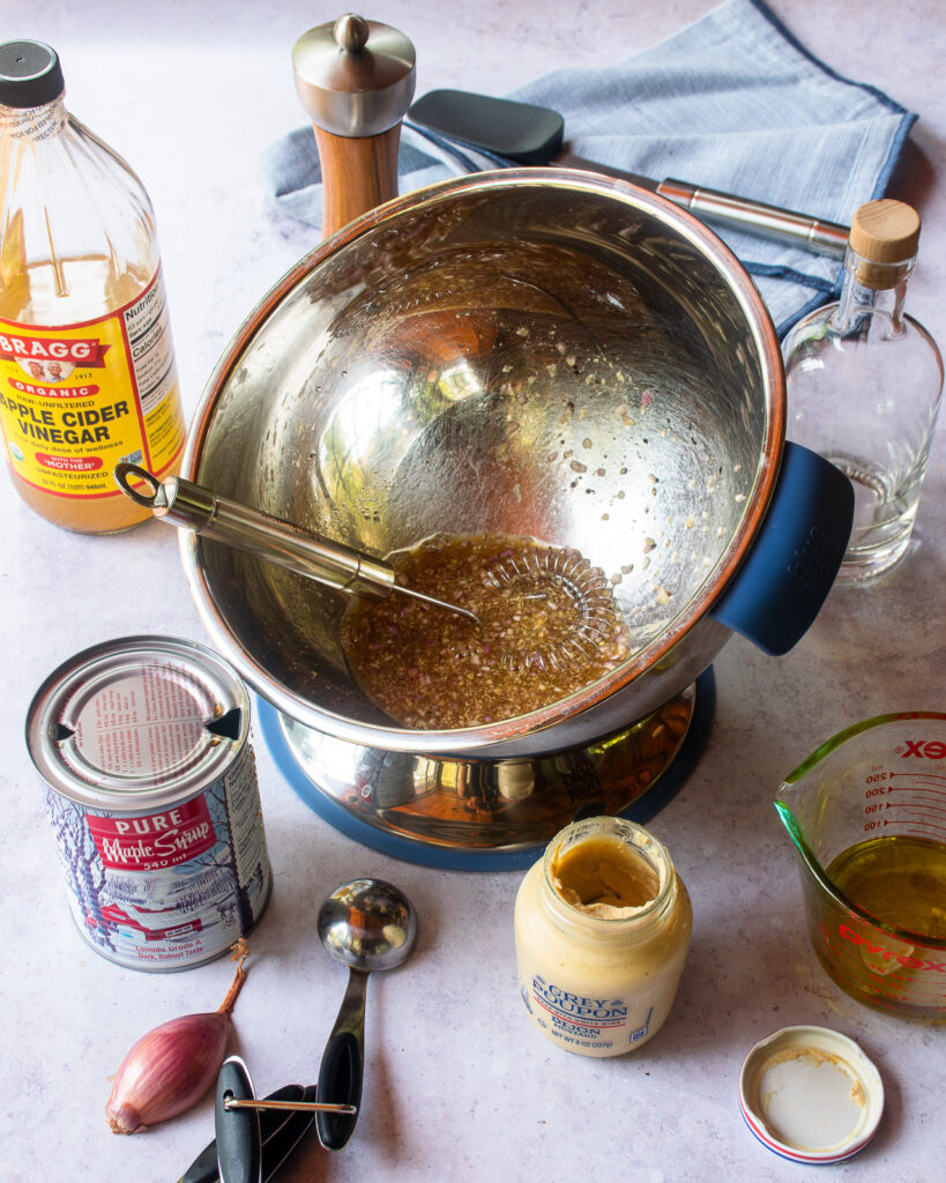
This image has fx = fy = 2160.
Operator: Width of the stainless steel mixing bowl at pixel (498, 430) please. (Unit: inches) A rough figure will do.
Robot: 9 in
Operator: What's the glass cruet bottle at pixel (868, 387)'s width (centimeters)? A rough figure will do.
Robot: 6 cm
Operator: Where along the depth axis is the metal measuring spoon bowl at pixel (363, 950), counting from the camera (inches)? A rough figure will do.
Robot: 32 in
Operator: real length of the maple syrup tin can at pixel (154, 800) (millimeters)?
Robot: 121 mm
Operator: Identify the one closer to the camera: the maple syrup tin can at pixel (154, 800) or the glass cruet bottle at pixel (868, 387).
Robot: The maple syrup tin can
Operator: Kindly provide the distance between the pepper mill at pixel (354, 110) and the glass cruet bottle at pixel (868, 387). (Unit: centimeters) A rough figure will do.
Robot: 25 cm
